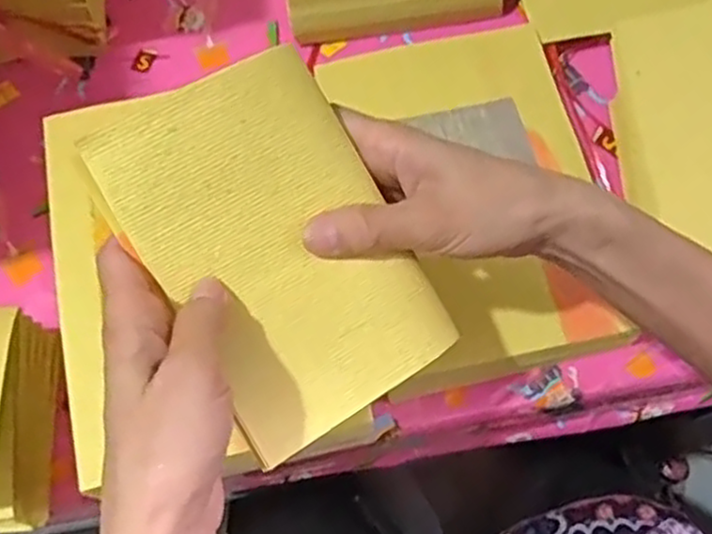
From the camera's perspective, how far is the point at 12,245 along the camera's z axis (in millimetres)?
507

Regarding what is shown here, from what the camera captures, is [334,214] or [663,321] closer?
[334,214]

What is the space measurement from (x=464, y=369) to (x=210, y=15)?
1.133 feet

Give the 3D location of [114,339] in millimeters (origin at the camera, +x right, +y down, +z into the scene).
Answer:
(-92, 28, 279)

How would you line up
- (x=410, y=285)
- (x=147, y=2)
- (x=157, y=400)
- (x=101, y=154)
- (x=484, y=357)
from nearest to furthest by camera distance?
1. (x=157, y=400)
2. (x=101, y=154)
3. (x=410, y=285)
4. (x=484, y=357)
5. (x=147, y=2)

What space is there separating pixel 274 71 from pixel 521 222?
5.09 inches

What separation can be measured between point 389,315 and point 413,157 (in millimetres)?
73

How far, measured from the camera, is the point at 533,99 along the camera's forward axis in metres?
0.508

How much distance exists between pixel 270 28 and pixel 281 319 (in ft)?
1.064

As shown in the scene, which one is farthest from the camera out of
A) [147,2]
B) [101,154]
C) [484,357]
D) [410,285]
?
[147,2]

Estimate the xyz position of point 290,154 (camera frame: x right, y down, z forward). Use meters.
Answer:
(-0.029, -0.050, 0.327)

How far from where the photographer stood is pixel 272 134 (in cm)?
32.4

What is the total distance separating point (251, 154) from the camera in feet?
1.052

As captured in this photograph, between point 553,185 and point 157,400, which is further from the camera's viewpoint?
point 553,185

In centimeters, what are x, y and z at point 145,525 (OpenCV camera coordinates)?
(-7.2, 8.9, 25.3)

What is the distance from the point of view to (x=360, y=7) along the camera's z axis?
54.9 centimetres

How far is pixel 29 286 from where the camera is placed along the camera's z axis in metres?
0.498

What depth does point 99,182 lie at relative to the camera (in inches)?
12.07

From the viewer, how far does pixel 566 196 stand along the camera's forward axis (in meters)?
0.331

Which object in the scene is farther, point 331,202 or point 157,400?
point 331,202

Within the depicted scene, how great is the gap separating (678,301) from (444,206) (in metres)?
0.119

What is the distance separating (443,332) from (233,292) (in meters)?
0.101

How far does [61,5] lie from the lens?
1.681 feet
